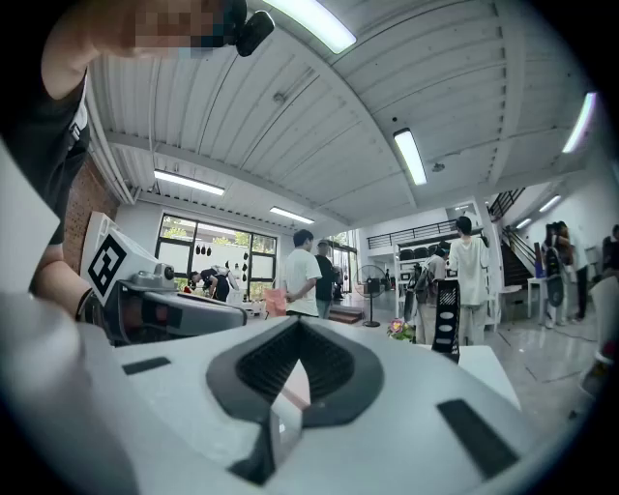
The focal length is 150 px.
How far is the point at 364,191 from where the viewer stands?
2837 millimetres

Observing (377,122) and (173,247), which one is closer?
(377,122)

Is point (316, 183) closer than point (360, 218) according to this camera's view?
Yes

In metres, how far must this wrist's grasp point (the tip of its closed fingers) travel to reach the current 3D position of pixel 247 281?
4.552

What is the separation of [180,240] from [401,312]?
5670mm

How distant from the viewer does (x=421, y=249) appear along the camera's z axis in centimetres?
249.2

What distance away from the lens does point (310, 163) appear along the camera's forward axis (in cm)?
215.2

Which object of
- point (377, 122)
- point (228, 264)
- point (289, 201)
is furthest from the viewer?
point (228, 264)

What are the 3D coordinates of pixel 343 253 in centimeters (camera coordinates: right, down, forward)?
(191.8, 29.1, 649.3)

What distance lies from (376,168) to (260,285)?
14.254ft

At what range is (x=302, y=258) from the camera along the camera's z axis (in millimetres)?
1526

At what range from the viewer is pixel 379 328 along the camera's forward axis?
2734mm

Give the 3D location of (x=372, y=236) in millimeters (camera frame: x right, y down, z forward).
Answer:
(3406, -529, 6572)

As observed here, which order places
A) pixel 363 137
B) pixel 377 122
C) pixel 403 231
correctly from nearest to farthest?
1. pixel 377 122
2. pixel 363 137
3. pixel 403 231

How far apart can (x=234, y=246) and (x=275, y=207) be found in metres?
2.059

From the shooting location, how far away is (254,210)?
3.745m

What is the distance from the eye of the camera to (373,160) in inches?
77.14

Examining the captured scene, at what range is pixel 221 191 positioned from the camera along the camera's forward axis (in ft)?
7.084

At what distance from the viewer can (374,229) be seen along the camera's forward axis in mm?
6668

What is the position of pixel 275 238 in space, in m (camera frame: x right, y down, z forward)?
(-0.929, -0.319, 5.058)

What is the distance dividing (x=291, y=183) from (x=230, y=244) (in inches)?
102.58

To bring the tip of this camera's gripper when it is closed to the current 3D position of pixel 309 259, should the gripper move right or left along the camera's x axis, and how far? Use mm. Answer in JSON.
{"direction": "right", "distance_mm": 93}

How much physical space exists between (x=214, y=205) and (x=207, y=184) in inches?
63.54

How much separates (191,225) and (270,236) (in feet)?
7.986

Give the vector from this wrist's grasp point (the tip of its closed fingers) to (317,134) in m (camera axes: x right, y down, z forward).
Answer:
(0.216, -1.513, 1.507)

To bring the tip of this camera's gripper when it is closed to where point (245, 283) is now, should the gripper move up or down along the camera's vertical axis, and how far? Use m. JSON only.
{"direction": "down", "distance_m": 1.043}

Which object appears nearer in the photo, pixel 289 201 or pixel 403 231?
pixel 289 201
